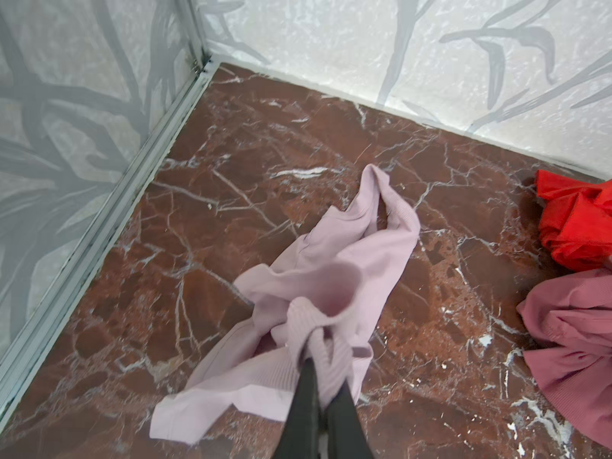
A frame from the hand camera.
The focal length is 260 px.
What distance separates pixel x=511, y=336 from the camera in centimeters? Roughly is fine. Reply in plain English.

Around 36 centimetres.

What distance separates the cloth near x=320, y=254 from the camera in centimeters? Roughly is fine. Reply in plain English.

Around 37 centimetres.

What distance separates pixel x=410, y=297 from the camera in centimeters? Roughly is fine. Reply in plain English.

Around 37 centimetres.

